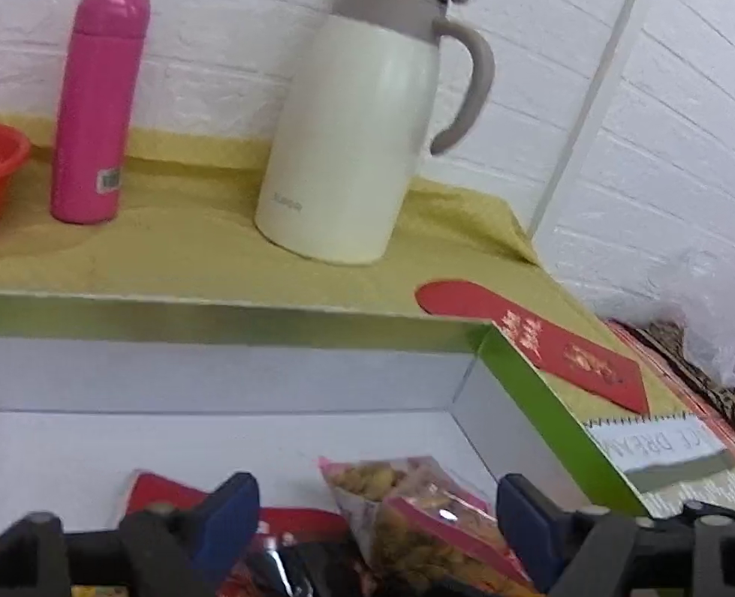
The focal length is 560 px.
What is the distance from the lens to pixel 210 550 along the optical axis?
0.107 meters

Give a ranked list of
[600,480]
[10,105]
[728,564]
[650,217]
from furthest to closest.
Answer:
1. [650,217]
2. [10,105]
3. [600,480]
4. [728,564]

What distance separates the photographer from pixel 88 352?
23.1 centimetres

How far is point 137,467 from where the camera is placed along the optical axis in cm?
22.9

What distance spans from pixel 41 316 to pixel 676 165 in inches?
33.22

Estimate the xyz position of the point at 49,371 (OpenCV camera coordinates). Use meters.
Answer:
(-0.148, 0.031, 0.228)

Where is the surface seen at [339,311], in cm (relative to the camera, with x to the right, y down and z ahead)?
(-1.4, 0.6, 27.4)

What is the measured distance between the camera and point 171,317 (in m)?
0.240

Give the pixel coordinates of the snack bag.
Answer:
(432, 521)

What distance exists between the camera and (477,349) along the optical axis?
12.71 inches

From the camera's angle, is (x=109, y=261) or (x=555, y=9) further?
(x=555, y=9)

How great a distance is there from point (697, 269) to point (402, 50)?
29.08 inches

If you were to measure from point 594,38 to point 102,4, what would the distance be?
0.545m

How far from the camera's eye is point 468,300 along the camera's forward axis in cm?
50.4

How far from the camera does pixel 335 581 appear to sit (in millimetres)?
179

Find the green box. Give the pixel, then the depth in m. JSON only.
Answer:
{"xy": [222, 315], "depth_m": 0.249}

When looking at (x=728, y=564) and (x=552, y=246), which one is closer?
(x=728, y=564)

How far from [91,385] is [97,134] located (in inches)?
9.64

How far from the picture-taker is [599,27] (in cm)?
58.9
